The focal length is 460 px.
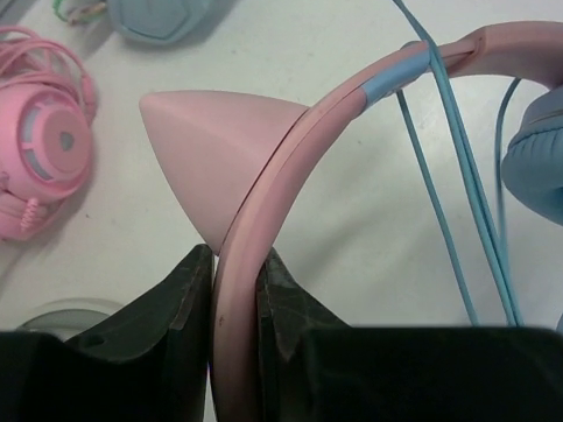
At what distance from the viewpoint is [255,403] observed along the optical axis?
11.0 centimetres

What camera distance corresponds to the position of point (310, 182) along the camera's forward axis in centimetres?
39.9

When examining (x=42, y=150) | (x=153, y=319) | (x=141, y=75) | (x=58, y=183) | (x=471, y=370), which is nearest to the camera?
(x=471, y=370)

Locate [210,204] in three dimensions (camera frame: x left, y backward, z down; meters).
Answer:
(0.020, -0.126, -0.002)

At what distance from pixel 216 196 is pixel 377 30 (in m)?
0.341

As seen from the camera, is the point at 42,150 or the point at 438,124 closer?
the point at 42,150

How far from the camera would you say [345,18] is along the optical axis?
1.360 ft

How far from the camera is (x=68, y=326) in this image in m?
0.364

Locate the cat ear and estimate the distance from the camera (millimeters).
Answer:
[215,147], 123 millimeters

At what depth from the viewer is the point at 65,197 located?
42.4cm

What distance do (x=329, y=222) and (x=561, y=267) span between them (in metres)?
0.181

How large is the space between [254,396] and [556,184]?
0.114 m

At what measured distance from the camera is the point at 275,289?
103 millimetres

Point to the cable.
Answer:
(465,171)

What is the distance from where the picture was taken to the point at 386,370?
33mm

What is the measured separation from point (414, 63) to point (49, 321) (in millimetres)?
346

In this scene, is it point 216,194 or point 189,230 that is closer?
point 216,194

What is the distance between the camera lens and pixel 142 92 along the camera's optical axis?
0.433 metres

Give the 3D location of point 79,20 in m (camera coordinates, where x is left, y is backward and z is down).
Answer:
(0.186, -0.404, -0.176)

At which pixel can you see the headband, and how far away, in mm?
[343,107], 122 mm
